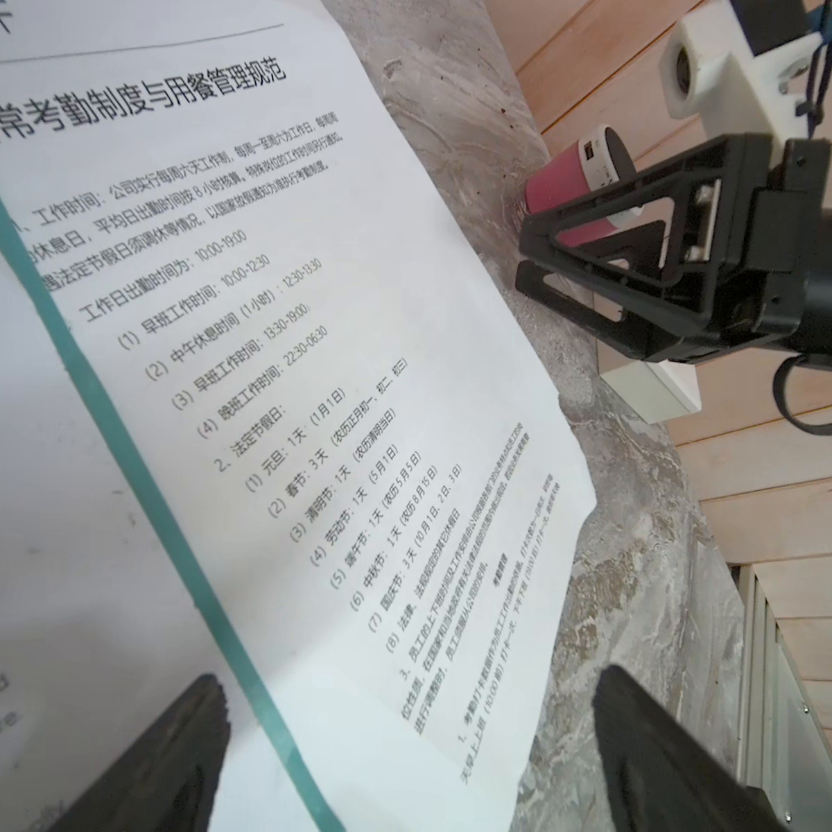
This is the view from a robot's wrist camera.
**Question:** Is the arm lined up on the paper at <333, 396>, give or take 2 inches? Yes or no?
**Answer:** yes

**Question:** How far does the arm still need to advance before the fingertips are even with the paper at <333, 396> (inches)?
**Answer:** 3.6 inches

